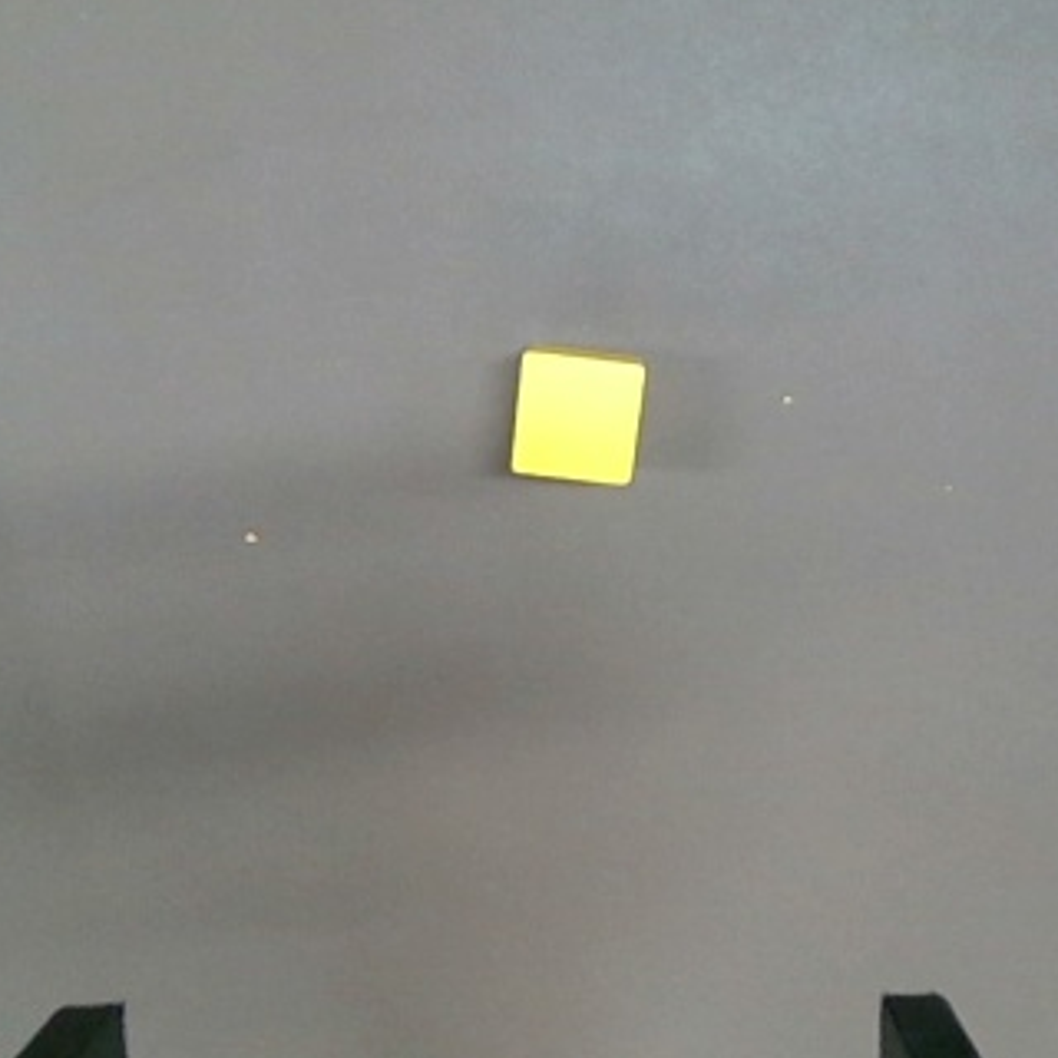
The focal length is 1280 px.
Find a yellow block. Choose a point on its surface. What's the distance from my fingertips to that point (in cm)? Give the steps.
Where the fingertips would meet: at (505, 1023), depth ~ 16.4 cm
Yellow block: at (576, 418), depth ~ 51.5 cm
Ahead = object depth - fingertip depth = 51.5 - 16.4 = 35.1 cm
Right of the fingertips ~ 0.6 cm
Down from the fingertips ~ -11.6 cm
Total distance = sqrt(ahead**2 + right**2 + down**2) = sqrt(35.1**2 + 0.6**2 + (-11.6)**2) = 37.0 cm
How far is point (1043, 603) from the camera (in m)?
0.579
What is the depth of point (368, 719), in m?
0.598
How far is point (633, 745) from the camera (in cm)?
59.8
